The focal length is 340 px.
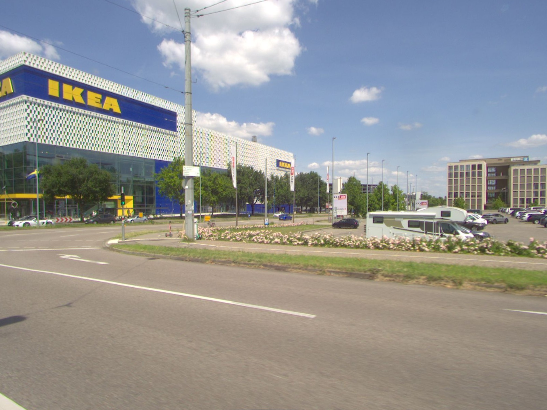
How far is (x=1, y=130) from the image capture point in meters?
70.7

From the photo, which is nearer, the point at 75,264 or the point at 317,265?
the point at 317,265

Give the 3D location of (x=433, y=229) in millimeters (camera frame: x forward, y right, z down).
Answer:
(23361, 10938, 1607)

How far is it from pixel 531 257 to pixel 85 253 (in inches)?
640

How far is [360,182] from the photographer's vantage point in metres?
79.3

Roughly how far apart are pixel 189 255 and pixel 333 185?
4353 centimetres

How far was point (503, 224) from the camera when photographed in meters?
54.2

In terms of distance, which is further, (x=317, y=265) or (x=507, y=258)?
(x=507, y=258)

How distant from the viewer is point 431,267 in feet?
26.8

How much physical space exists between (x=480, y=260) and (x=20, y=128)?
270 ft

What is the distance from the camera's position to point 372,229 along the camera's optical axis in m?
25.7

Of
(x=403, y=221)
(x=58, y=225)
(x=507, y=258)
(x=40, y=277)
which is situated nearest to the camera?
(x=40, y=277)

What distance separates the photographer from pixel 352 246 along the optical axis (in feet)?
43.9

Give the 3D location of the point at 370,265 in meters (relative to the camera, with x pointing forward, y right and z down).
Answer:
(8.56, 2.45, 1.48)

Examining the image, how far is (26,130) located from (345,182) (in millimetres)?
68040

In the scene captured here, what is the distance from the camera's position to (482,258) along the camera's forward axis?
407 inches

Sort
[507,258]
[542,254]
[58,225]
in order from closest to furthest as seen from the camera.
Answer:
[507,258], [542,254], [58,225]

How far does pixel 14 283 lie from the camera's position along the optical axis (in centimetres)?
724

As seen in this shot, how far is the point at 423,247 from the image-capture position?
40.4 feet

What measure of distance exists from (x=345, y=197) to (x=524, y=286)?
64.6 metres

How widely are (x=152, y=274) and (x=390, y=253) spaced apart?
7.85 metres

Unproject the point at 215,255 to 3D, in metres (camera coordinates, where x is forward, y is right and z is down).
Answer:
(10.99, -1.93, 1.60)

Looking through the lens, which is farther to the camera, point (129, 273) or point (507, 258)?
point (507, 258)
